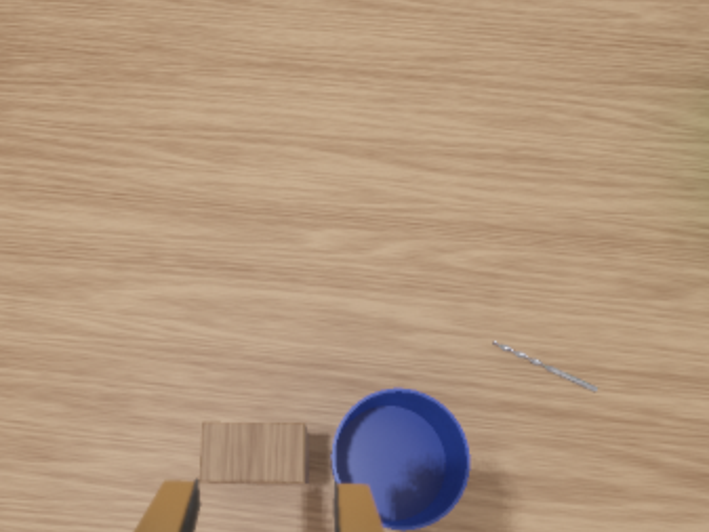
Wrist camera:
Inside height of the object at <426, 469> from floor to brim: 4.8 centimeters
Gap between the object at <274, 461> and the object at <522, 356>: 10.4 centimeters
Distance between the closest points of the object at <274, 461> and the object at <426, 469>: 1.1 centimeters
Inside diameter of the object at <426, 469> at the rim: 5.3 centimeters
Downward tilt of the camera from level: 71 deg
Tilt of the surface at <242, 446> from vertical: 90 deg
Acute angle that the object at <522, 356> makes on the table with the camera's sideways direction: 25 deg
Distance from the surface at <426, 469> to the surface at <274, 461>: 9.1 centimeters
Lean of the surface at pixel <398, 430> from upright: 90 deg
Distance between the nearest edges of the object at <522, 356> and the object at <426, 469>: 5.2 centimeters
